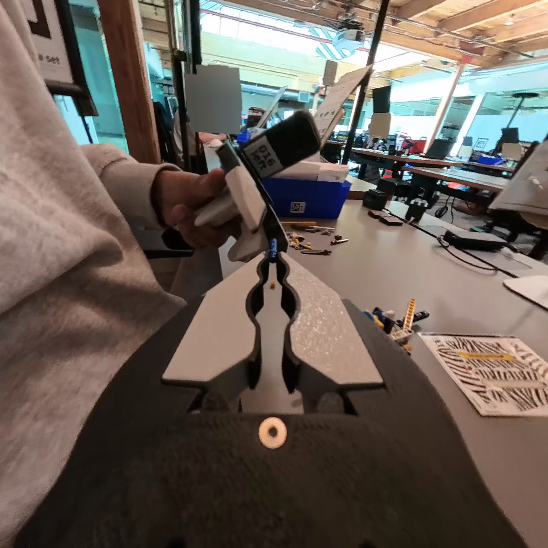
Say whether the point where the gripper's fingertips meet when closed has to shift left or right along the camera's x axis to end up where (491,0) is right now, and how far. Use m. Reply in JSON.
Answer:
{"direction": "right", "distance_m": 3.907}

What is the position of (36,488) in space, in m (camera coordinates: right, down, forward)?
(-0.149, 0.134, 0.144)

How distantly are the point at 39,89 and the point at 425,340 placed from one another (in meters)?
0.46

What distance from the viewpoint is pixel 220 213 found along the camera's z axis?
18.0 centimetres

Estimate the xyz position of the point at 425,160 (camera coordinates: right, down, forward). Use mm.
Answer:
(1484, -1117, 2257)

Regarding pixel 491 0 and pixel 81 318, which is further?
pixel 491 0

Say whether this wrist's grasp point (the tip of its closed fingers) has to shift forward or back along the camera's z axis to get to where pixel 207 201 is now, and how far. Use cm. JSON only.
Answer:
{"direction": "forward", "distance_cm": 9.2}

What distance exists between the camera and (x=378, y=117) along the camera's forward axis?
2554mm

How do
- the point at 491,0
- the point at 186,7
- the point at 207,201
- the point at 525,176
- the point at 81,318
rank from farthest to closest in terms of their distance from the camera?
1. the point at 491,0
2. the point at 186,7
3. the point at 525,176
4. the point at 207,201
5. the point at 81,318

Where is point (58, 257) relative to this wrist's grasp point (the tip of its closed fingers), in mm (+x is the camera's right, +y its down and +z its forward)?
(-157, 3, 15)

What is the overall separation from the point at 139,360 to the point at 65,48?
73.2cm

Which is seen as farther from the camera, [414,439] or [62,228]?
[62,228]

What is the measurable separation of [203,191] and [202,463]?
233 millimetres

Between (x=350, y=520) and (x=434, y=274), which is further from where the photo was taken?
(x=434, y=274)

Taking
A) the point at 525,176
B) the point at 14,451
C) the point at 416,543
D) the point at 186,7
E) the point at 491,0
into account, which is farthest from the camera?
the point at 491,0

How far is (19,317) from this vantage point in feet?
0.54

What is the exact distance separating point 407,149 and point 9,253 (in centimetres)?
320.2

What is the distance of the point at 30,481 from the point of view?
144 millimetres

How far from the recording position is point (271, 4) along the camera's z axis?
180.81 inches

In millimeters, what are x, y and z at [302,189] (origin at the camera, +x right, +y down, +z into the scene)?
(76, -222, 602)

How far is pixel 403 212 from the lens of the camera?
0.81 meters

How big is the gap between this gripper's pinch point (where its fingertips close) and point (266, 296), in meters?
0.19

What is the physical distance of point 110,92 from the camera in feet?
14.55

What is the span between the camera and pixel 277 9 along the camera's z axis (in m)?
4.62

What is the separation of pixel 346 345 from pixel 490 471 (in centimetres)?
22.5

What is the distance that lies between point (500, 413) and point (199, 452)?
12.09 inches

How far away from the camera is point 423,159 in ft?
7.39
